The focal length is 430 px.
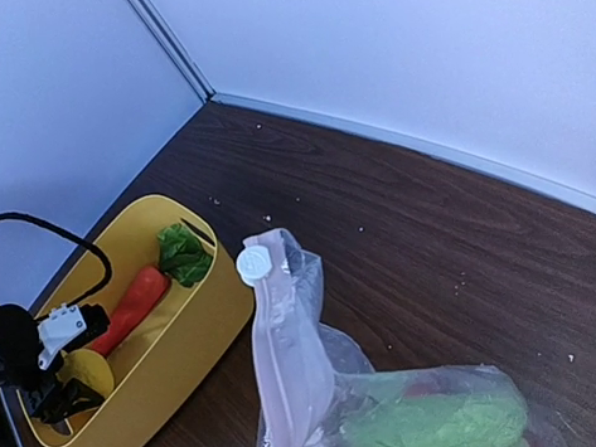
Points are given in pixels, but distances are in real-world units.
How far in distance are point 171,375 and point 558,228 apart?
1.454ft

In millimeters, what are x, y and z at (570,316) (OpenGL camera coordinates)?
(265, -86, -350)

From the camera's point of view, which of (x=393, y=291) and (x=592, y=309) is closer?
(x=592, y=309)

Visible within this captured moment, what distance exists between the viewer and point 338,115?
658 millimetres

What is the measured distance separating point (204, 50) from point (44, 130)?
343 millimetres

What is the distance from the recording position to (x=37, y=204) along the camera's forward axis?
0.721 m

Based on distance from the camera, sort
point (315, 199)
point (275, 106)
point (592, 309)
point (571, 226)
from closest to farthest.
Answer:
point (592, 309) < point (571, 226) < point (315, 199) < point (275, 106)

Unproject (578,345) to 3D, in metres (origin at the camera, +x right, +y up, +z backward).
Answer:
(0.266, -0.110, -0.331)

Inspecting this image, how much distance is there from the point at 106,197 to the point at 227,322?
520mm

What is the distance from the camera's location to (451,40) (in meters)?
0.405

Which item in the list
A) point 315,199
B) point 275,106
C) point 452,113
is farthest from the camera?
point 275,106

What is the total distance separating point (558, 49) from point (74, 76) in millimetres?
772

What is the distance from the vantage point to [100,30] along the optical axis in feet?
2.328

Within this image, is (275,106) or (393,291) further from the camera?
(275,106)

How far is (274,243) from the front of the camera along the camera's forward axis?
0.570 ft

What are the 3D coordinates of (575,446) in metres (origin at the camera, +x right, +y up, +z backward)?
(0.244, -0.188, -0.282)

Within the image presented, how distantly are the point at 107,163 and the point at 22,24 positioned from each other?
335mm

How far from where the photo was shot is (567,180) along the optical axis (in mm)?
431

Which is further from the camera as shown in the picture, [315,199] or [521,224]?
[315,199]

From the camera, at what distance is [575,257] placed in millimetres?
381

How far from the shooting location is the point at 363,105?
1.956 feet

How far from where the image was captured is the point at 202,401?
1.492 ft

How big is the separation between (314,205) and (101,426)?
37.3 centimetres
